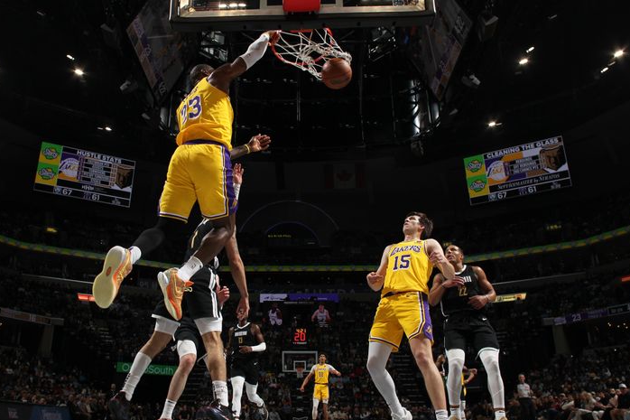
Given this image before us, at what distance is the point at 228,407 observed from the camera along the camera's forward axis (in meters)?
4.23

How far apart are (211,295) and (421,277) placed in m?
2.03

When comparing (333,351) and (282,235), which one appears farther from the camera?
(282,235)

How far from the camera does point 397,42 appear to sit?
60.0 feet

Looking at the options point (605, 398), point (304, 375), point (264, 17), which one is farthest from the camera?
point (304, 375)

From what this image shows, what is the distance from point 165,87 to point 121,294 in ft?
59.1

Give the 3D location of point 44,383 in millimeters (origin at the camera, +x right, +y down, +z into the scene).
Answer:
(-10475, 6717, 20272)

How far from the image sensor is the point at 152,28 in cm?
1441

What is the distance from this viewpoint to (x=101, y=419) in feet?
58.2

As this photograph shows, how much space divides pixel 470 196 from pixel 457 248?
72.7 ft

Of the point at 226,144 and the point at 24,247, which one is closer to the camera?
the point at 226,144

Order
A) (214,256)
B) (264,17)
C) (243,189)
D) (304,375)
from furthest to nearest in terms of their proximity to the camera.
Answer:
(243,189)
(304,375)
(264,17)
(214,256)

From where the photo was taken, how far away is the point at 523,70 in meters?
23.2

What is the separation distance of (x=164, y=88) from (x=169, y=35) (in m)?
1.78

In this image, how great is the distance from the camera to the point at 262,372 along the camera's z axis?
23939 millimetres

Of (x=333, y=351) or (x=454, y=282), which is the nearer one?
(x=454, y=282)

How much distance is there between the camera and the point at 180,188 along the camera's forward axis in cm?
427

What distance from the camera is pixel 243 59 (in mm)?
4498

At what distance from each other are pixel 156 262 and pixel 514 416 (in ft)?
76.6

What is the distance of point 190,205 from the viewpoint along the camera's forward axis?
428cm

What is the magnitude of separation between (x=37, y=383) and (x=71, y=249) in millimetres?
11495

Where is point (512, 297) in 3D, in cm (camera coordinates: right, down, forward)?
(1137, 505, 3112)

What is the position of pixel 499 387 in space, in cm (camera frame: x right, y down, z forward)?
(226, 217, 661)
